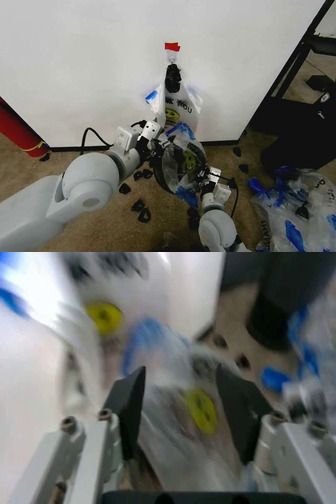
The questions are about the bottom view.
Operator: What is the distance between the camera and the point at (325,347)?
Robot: 0.571 meters
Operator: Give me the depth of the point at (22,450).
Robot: 0.433 meters
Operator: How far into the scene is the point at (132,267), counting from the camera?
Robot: 0.320 meters
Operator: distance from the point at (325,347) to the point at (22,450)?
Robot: 0.935 meters
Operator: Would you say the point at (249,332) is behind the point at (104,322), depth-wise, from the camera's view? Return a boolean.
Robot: true
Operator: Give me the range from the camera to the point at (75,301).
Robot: 0.231 meters
